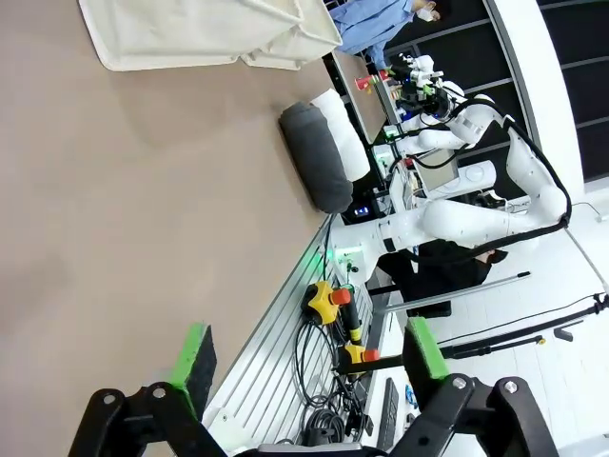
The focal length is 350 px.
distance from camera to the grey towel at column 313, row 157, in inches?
Its depth is about 23.2 inches.
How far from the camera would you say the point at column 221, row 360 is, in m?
0.326 metres or so.
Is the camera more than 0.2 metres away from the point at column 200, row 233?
yep
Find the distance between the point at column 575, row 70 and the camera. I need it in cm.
It's 290.1 centimetres away.
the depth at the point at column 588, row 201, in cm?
Somewhere near 320.8 centimetres.
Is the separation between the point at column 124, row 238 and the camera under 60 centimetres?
yep
